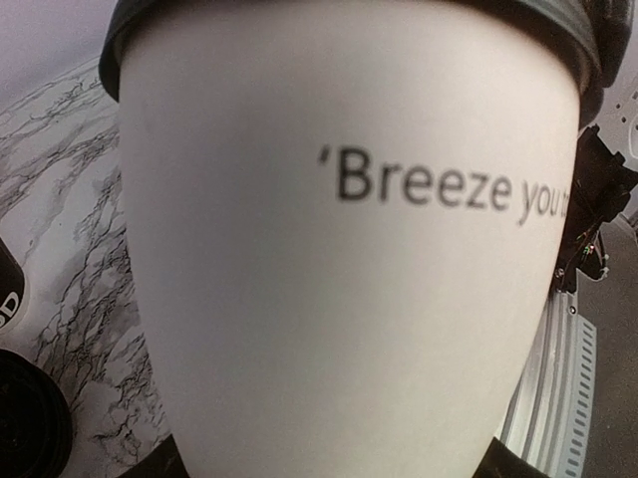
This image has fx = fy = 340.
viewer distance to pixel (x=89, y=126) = 318 mm
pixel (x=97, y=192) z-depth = 269 mm
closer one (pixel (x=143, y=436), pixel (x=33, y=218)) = Pixel (x=143, y=436)
